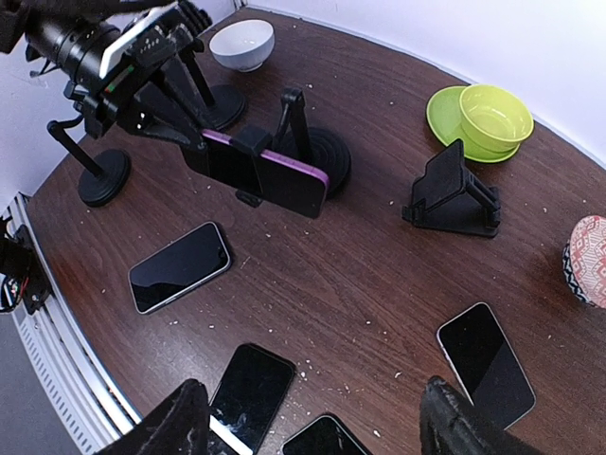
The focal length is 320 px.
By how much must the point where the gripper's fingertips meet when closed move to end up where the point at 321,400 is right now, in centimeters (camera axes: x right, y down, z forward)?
(1.3, 13.2, 21.7)

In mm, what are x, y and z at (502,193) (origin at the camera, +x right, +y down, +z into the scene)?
(263, -43, 380)

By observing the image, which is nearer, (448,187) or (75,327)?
(448,187)

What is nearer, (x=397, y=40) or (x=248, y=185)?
(x=248, y=185)

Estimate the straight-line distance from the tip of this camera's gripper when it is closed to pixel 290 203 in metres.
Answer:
0.207

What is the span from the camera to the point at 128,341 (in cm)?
35.9

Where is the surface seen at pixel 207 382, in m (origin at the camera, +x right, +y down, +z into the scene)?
(-0.116, 0.181, 0.329)

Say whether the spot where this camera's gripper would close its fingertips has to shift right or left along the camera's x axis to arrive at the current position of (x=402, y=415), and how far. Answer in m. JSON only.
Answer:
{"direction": "right", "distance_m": 0.099}

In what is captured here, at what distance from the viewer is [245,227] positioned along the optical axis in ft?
1.334

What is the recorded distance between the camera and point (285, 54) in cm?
55.4

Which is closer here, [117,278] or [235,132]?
[117,278]

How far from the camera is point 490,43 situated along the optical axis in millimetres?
404

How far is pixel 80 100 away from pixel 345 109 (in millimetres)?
401

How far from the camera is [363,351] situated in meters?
0.326

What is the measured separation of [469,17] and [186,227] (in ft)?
1.778

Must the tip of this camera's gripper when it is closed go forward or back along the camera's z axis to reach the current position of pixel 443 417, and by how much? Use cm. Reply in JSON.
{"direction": "back", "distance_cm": 2.1}

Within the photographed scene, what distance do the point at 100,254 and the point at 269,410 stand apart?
0.336 meters

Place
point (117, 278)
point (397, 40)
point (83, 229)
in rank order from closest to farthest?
point (117, 278) → point (83, 229) → point (397, 40)

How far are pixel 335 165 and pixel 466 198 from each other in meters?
0.174

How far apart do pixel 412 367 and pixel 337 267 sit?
0.466 feet

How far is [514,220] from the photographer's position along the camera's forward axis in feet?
1.189

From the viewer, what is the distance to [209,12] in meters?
0.677

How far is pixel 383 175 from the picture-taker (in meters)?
0.414

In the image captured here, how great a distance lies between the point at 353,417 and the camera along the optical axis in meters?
0.296

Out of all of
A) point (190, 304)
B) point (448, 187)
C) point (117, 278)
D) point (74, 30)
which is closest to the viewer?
point (74, 30)

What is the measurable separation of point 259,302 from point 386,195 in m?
0.205

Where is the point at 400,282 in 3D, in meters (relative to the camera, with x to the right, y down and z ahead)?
(0.105, 0.065, 0.352)
